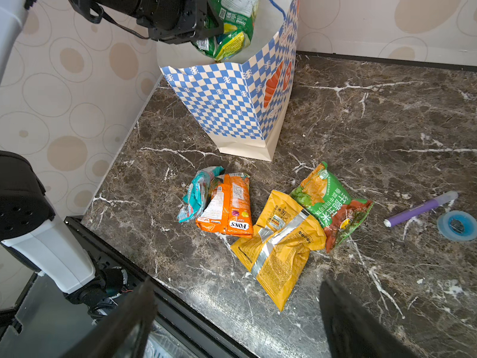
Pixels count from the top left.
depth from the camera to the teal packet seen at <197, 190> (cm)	43.8
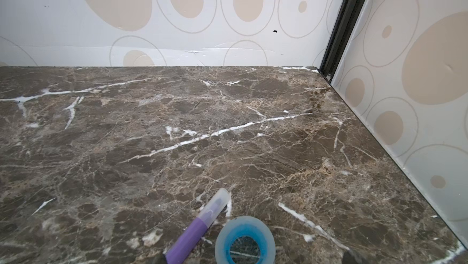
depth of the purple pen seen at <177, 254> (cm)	14.4
